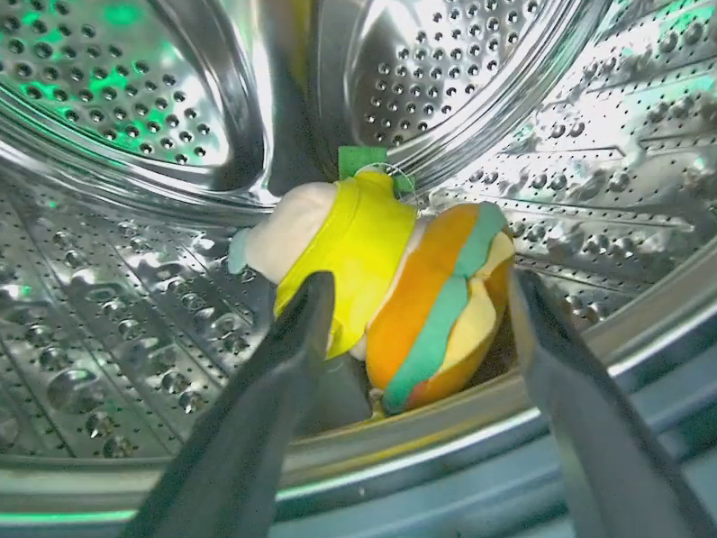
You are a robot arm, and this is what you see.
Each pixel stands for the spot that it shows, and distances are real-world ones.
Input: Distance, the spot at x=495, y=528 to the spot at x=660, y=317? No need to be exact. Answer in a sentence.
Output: Taking depth into account, the spot at x=495, y=528 and the spot at x=660, y=317 are 8 centimetres apart.
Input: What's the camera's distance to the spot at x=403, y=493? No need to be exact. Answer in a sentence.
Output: From where the picture was taken, the spot at x=403, y=493 is about 15 centimetres away.
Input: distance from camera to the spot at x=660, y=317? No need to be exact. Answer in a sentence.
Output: From the lens, the spot at x=660, y=317 is about 12 centimetres away.
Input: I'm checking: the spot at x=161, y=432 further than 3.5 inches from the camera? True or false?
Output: True
